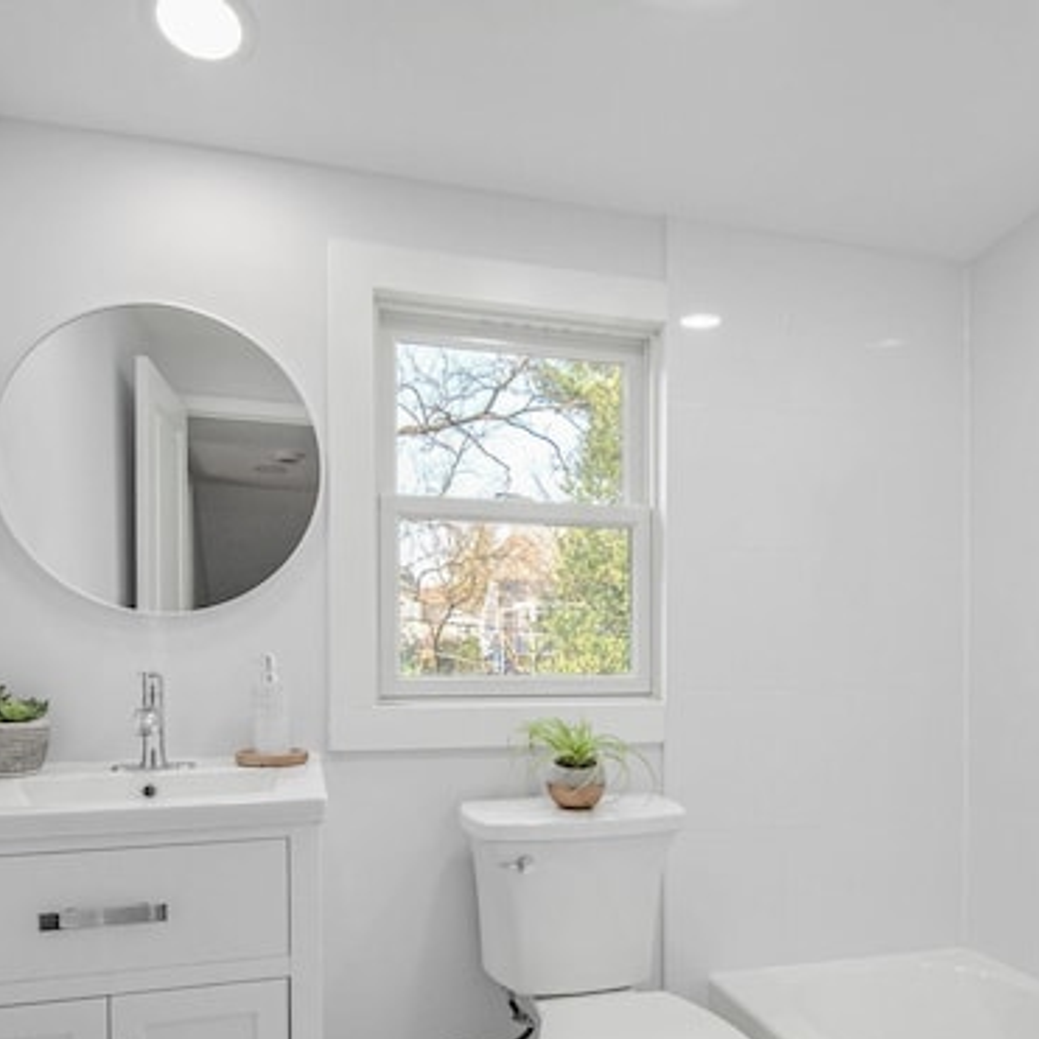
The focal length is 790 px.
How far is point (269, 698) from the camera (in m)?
1.643
